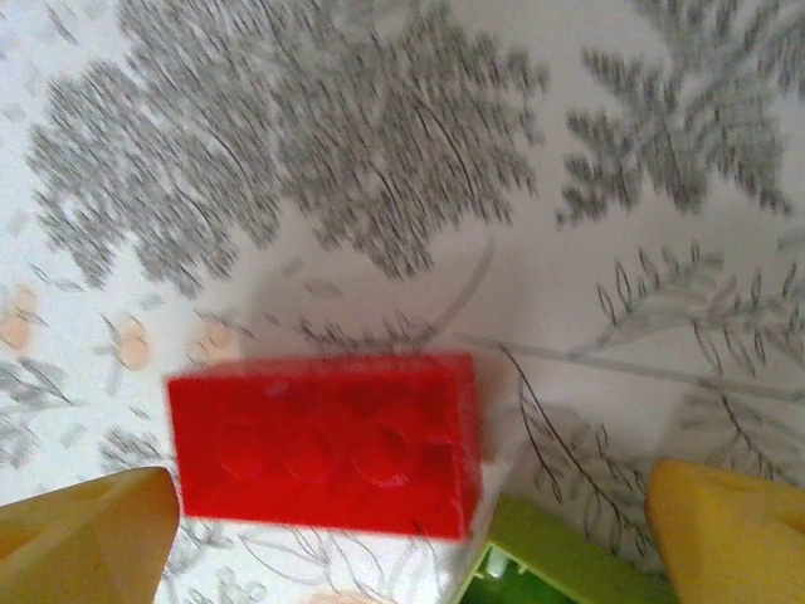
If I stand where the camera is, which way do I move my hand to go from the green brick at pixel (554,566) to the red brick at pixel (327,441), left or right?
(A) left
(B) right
(A) left
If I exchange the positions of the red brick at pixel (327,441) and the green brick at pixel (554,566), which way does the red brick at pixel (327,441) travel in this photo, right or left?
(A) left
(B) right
(B) right
